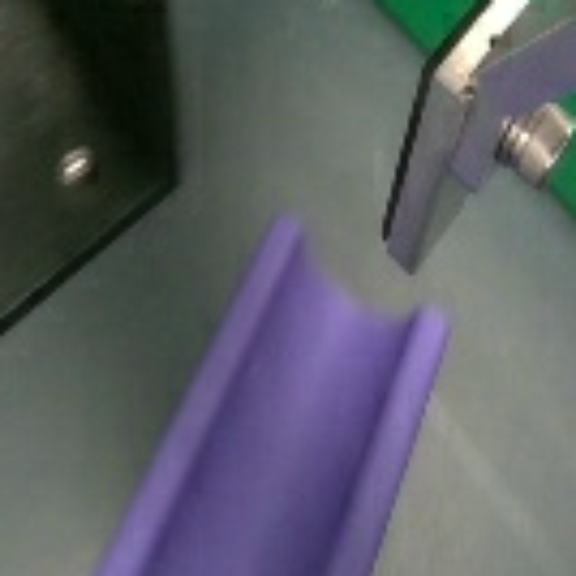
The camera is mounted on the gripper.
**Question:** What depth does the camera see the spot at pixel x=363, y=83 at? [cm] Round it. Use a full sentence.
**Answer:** In this image, the depth of the spot at pixel x=363, y=83 is roughly 28 cm.

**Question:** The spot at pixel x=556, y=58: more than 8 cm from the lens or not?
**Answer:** Yes.

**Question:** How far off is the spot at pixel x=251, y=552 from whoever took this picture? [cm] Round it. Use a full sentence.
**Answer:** The distance between the camera and the spot at pixel x=251, y=552 comes out to 19 cm.

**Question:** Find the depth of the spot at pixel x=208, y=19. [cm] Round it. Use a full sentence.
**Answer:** Relative to the camera, the spot at pixel x=208, y=19 sits at a depth of 29 cm.

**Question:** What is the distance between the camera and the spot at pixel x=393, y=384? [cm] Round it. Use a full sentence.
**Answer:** Judging by eye, the spot at pixel x=393, y=384 is 19 cm from the camera.

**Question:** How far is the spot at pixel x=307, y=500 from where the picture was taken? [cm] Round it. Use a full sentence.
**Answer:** Along the camera's viewing axis, the spot at pixel x=307, y=500 is 19 cm out.

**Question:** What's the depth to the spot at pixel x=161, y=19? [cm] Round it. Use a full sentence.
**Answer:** The depth of the spot at pixel x=161, y=19 is 20 cm.

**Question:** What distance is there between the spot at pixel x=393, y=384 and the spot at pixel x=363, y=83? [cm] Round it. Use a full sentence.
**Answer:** The straight-line distance between the spot at pixel x=393, y=384 and the spot at pixel x=363, y=83 is 12 cm.

